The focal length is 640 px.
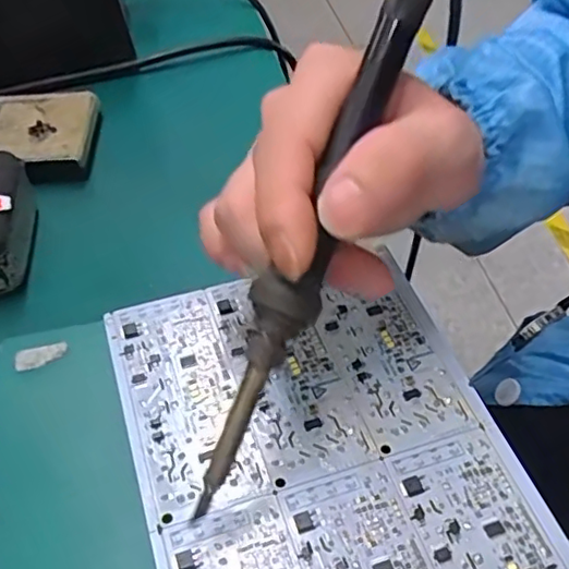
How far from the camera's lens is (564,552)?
0.210 metres

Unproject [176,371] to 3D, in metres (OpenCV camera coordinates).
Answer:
(-0.045, 0.037, 0.264)

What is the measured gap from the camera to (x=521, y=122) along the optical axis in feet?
0.830

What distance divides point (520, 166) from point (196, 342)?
151 mm

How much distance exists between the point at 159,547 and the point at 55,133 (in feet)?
0.905

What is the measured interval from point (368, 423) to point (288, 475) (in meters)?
0.039

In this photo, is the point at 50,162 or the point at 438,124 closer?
the point at 438,124

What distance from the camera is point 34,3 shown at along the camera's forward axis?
424 millimetres

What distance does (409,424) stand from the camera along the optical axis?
24.5 centimetres

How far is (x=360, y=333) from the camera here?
0.276 metres

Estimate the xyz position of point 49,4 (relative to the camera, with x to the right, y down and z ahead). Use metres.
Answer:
(-0.148, -0.174, 0.427)

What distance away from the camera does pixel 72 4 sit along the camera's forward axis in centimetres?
43.2

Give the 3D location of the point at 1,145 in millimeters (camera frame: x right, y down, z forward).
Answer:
(-167, -80, 391)

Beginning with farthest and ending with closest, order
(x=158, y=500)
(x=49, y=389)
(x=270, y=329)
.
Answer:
(x=49, y=389)
(x=158, y=500)
(x=270, y=329)

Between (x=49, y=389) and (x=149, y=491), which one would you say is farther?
(x=49, y=389)

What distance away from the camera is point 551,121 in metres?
0.251

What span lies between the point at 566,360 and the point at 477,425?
0.219 m

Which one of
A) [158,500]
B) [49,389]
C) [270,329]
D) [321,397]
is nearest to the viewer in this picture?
[270,329]

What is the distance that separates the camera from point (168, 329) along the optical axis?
0.913 feet

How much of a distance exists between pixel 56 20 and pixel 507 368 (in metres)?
0.389

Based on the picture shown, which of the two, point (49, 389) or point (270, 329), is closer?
point (270, 329)

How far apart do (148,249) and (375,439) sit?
18.9 cm

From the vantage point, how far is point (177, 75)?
460 millimetres
